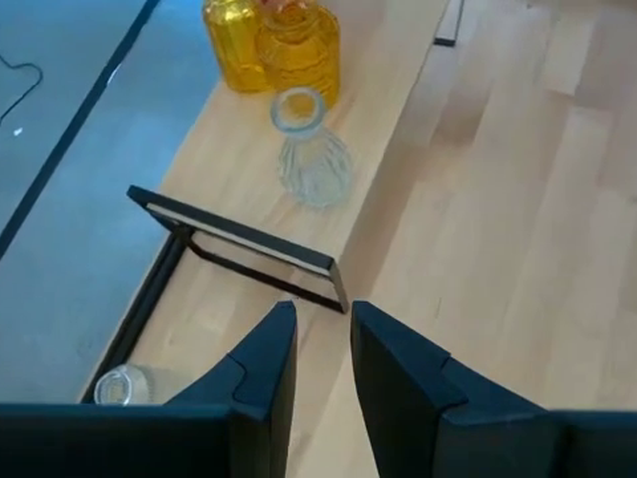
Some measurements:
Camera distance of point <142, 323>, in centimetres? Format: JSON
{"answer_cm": 50.9}
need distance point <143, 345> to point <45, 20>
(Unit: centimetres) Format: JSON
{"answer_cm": 230.3}
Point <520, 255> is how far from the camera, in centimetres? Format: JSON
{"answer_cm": 49.3}
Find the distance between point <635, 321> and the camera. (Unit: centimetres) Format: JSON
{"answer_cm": 45.4}
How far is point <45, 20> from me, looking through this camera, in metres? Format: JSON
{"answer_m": 2.055}
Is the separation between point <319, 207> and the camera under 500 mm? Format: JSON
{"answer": true}
